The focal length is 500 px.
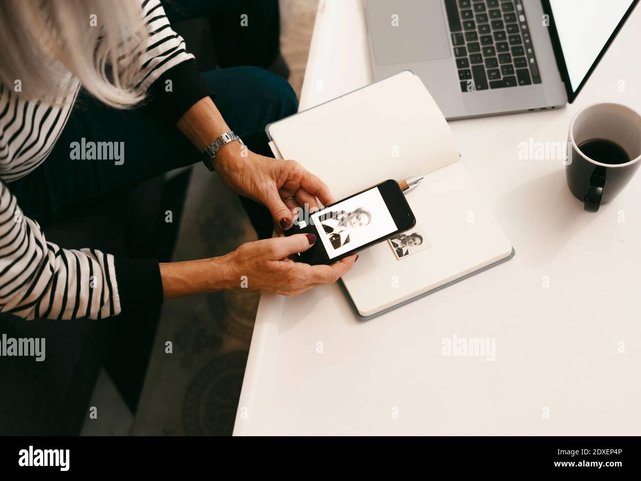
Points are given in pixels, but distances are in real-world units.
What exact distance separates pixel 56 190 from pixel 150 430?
0.63 metres

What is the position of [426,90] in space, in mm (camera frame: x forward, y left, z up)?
(716, -150, 213)

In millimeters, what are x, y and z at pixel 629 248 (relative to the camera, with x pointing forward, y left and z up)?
(665, -408, -11)

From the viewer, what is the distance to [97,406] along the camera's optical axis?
1.16 meters

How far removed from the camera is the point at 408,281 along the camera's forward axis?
0.65 metres

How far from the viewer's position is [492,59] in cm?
76

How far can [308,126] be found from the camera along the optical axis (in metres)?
0.72

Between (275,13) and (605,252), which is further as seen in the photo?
(275,13)

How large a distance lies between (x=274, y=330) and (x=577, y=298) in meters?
0.39

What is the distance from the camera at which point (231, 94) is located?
0.89 meters

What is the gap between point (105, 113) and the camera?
832 mm

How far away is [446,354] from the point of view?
25.1 inches

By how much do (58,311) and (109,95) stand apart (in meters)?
0.29

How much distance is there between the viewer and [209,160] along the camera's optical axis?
830mm

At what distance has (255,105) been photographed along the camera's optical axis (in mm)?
885

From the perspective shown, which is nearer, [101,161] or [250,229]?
[101,161]

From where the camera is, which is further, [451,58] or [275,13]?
[275,13]

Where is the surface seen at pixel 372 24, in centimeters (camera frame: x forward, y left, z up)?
(81, -8, 35)

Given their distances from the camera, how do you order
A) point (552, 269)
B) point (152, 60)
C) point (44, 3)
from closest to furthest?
point (44, 3) → point (552, 269) → point (152, 60)

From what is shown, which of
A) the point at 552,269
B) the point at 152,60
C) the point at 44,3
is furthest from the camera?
the point at 152,60

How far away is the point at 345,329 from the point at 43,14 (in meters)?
0.51

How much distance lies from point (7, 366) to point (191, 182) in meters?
0.78
